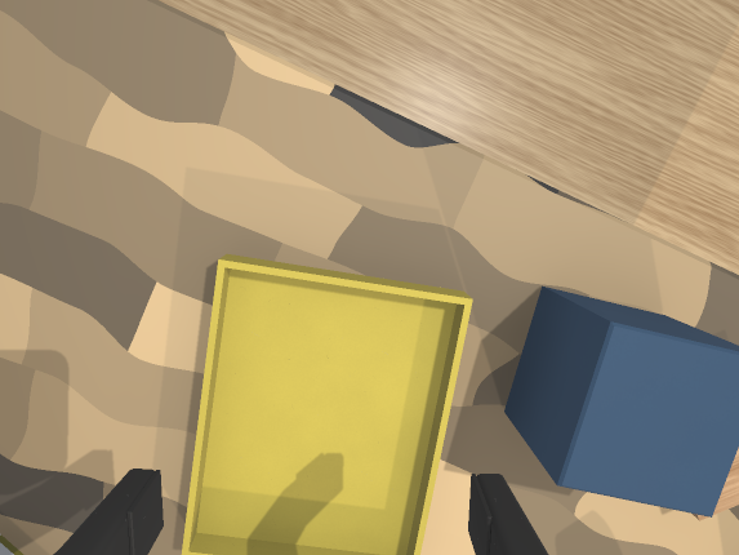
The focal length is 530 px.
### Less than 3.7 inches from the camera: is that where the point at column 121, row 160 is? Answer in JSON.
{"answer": false}

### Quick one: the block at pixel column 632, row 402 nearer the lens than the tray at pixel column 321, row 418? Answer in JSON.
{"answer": true}

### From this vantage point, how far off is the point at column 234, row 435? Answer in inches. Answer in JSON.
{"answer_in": 8.6}

